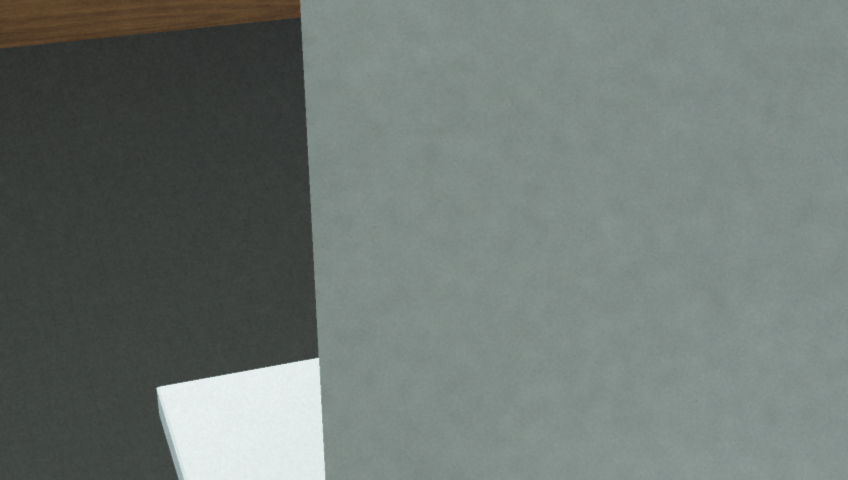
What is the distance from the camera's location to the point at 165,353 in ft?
9.304

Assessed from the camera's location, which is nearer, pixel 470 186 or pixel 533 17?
pixel 533 17

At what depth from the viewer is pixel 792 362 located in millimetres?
727

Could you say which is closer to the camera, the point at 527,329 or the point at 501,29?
the point at 501,29

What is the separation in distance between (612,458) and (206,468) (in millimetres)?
465

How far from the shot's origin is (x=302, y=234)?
3215 mm

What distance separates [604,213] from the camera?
71.3cm

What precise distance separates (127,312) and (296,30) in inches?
56.18

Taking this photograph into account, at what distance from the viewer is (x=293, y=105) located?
3.772 meters

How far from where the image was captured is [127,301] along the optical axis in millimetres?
2994

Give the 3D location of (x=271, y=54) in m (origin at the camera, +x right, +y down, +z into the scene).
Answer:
(-0.387, -0.471, 4.050)

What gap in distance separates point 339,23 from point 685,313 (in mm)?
204

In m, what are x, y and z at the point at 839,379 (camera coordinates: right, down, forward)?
(0.189, 0.063, 0.726)

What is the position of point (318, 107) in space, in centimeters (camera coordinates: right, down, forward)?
(-4.8, -6.0, 72.1)

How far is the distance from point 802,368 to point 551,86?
176 millimetres

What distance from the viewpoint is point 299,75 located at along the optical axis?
3929 millimetres

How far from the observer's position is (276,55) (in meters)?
4.044

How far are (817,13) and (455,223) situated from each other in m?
0.189

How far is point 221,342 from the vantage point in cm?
286.5

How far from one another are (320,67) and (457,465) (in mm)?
219
